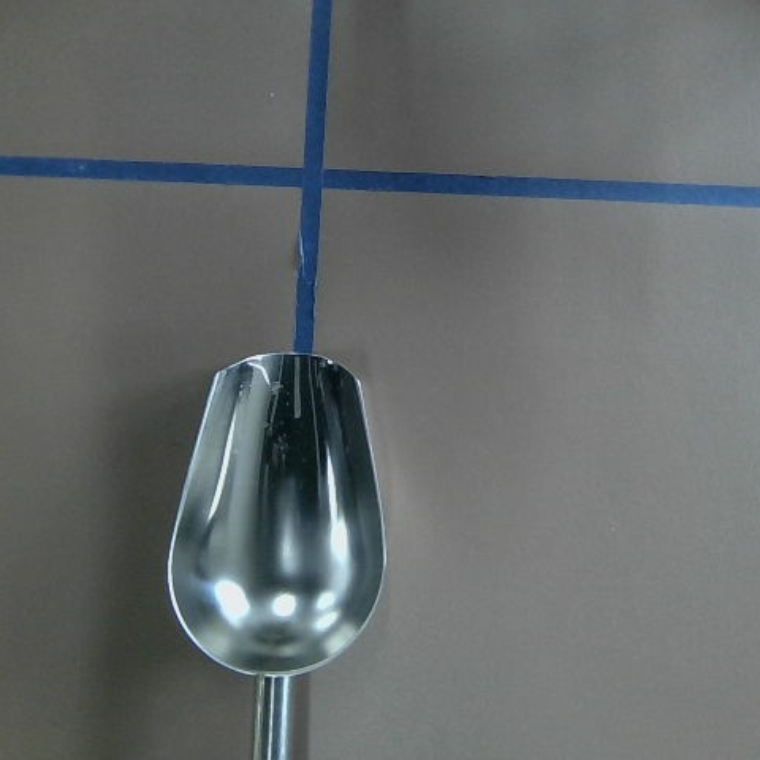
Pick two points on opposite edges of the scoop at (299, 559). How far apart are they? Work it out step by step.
True size ≈ 9.9 cm
Edge pixels: (173, 534), (382, 576)
Size in the image = √((382 − 173)² + (576 − 534)²) = 213 px
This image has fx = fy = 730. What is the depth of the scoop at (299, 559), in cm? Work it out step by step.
Depth = focal length × true size / size in the image = 730 × 9.9 / 213 = 33.9 cm
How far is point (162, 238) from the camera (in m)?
0.376
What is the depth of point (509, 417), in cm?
37.3
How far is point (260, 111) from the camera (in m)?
0.376
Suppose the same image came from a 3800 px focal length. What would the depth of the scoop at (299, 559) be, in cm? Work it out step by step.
Depth = focal length × true size / size in the image = 3800 × 9.9 / 213 = 176.6 cm
